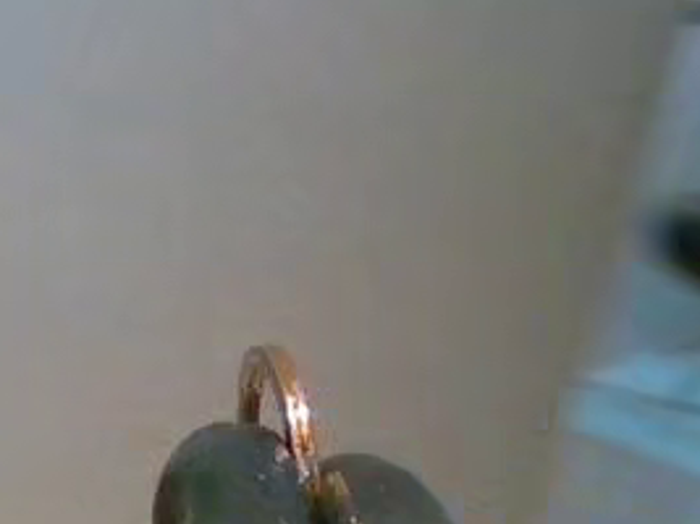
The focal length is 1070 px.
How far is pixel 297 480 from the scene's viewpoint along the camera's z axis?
85 millimetres

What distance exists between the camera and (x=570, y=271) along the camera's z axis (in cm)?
91.1

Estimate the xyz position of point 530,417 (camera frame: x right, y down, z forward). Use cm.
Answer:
(15.5, 13.7, 94.3)

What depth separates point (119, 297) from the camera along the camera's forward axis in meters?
0.620

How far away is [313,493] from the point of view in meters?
0.085

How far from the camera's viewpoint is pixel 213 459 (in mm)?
85

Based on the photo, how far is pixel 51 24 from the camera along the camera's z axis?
535 mm

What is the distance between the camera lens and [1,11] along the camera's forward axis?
1.694 ft

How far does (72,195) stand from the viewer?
1.891ft

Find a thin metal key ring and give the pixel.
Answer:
[284, 396]

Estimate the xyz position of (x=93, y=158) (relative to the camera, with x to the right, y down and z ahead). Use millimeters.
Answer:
(-138, -55, 576)
